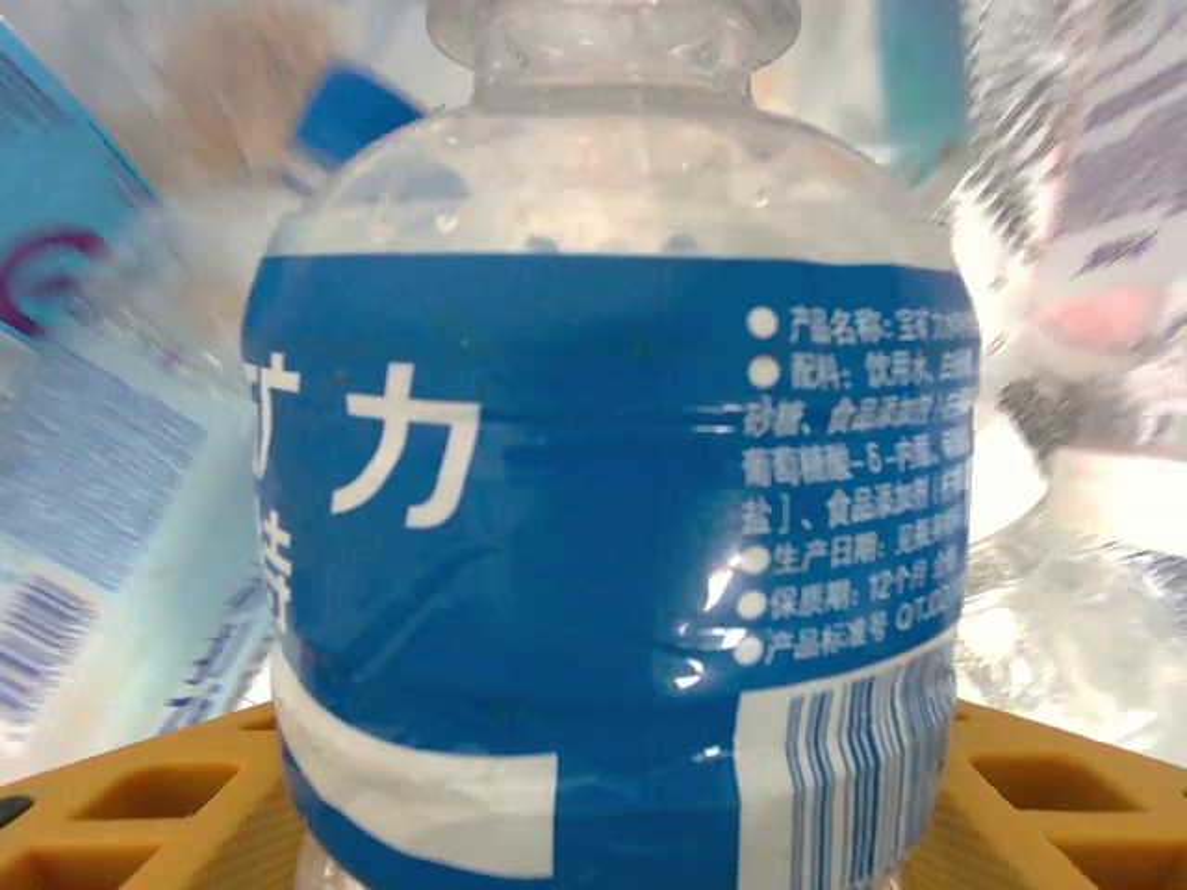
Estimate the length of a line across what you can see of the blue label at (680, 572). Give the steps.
Physical size ≈ 6.1 cm
Endpoints: (266, 572), (961, 572)
Apparent size = 961 - 266 = 695 px
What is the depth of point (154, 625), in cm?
12.6
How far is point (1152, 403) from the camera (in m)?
0.183
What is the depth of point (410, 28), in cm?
17.2
